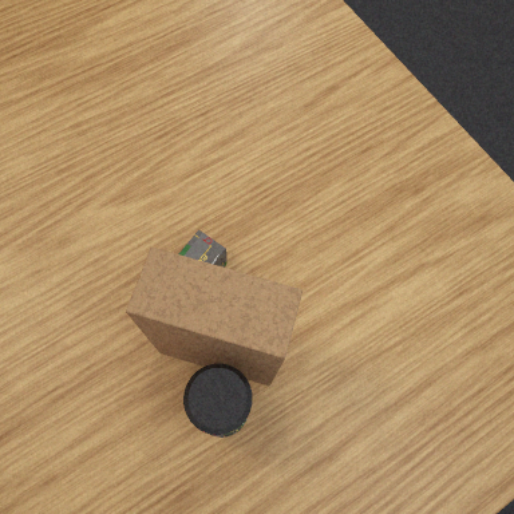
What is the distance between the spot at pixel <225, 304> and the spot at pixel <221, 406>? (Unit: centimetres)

8

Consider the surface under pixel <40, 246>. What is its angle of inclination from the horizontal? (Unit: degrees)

0

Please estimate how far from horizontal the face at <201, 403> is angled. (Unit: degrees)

0

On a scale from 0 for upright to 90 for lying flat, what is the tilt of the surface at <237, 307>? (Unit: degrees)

90

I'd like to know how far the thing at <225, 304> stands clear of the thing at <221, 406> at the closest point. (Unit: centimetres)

1

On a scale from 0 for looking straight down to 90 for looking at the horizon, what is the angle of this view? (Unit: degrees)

21

